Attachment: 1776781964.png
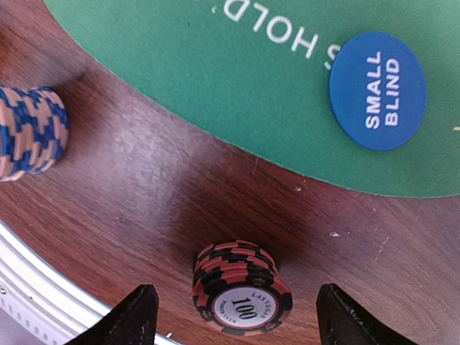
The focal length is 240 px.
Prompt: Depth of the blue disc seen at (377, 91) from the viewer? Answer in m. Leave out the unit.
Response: 0.081

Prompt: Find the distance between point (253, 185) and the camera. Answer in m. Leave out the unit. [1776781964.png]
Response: 0.100

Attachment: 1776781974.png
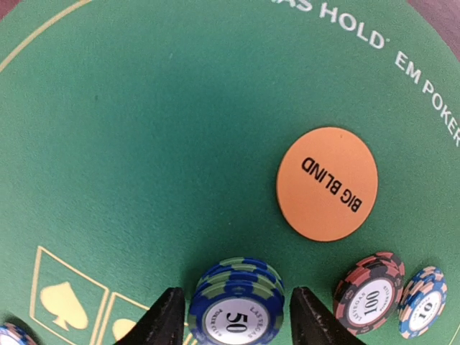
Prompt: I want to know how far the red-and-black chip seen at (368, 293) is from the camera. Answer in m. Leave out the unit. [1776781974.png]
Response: 0.091

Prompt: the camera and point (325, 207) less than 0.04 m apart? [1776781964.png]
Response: no

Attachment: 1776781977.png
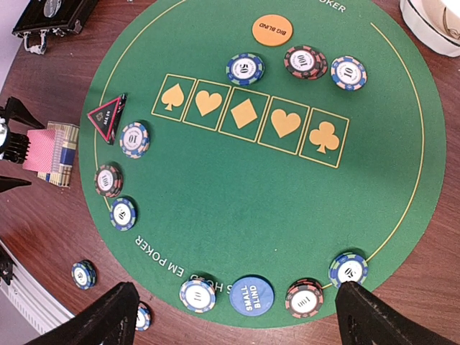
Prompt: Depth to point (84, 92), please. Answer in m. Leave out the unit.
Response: 0.316

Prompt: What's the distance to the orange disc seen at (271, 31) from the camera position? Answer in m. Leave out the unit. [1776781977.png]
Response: 0.261

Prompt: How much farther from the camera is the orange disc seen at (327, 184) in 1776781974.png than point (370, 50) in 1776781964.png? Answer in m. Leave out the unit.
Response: 0.020

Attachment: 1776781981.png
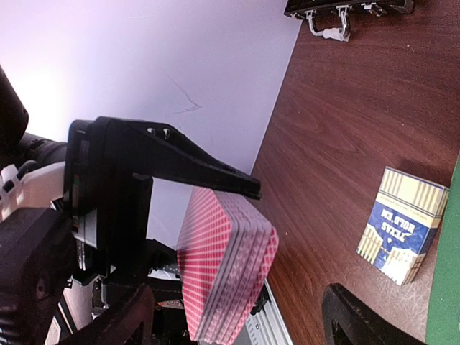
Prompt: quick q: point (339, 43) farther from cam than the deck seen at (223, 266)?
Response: yes

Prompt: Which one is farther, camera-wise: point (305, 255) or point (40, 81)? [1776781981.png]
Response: point (40, 81)

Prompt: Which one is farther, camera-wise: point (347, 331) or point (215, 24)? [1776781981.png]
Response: point (215, 24)

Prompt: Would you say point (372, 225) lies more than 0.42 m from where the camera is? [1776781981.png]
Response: no

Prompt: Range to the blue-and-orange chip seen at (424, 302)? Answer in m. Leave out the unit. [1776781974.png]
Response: 0.096

